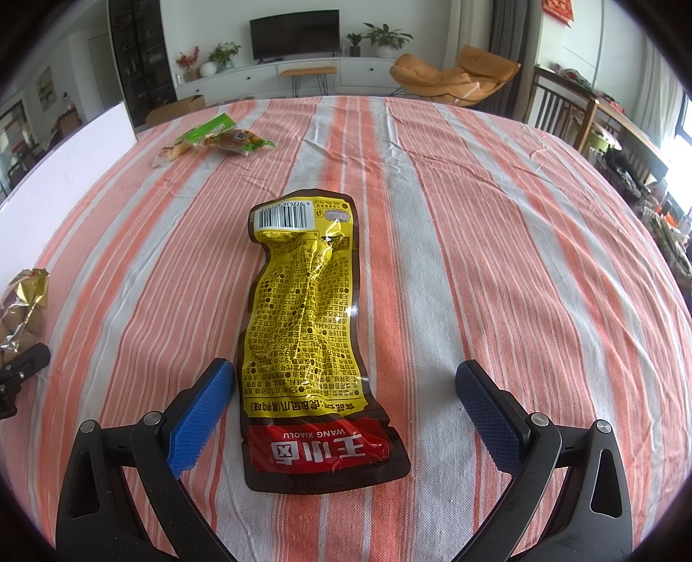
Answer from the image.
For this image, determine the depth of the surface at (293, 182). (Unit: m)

0.205 m

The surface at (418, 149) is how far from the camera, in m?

0.244 m

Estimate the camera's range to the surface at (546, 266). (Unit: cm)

15.0 cm

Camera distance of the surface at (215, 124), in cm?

26.3 cm

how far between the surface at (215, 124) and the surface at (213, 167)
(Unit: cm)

8.9 cm

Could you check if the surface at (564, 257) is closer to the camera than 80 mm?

No

